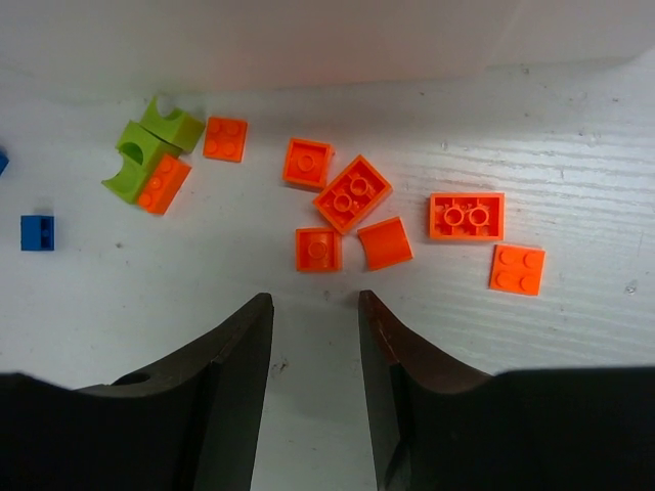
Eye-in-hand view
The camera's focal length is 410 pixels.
(1) In pixel coordinates where y counts downward from the top row, which of the blue lego located at 37,227 or the green lego located at 178,128 has the larger y value?
Solution: the blue lego
(2) Hauling the blue lego located at 37,227 over to the green lego located at 178,128, which side of the blue lego located at 37,227 is the trailing side, right or left?
Solution: left
(3) Want the blue lego located at 37,227 closer to the image centre? Push it from which side, left or right?
Solution: left
(4) Which way should the green lego located at 178,128 be pushed to move it toward the nearest side edge of the photo, left or right?
Solution: left
